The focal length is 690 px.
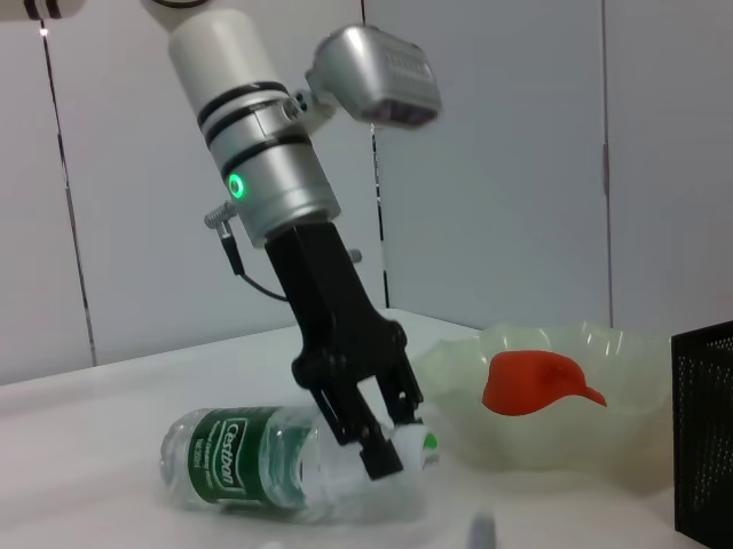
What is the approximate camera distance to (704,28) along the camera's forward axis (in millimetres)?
553

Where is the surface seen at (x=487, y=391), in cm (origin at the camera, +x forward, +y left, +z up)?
(51.5, -8.4, -8.6)

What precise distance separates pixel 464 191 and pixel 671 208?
282 mm

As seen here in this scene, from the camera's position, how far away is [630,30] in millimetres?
611

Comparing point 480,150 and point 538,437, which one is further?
point 480,150

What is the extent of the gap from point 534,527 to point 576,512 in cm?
3.1

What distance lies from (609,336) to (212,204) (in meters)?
0.535

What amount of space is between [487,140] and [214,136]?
18.59 inches

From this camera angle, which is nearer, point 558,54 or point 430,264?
point 558,54

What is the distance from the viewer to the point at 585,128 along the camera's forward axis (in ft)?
2.200

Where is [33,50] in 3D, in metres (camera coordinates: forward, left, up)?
(0.786, 0.382, 0.254)

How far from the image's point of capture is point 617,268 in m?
0.664

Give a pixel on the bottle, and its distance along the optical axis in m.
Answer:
[253,464], 0.403 m

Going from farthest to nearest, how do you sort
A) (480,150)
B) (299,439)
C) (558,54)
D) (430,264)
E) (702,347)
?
1. (430,264)
2. (480,150)
3. (558,54)
4. (299,439)
5. (702,347)

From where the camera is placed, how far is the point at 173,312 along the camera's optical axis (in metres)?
0.894

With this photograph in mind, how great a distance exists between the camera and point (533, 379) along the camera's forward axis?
48.4 centimetres

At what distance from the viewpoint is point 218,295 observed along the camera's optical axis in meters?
0.919

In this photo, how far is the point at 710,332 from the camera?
14.41 inches
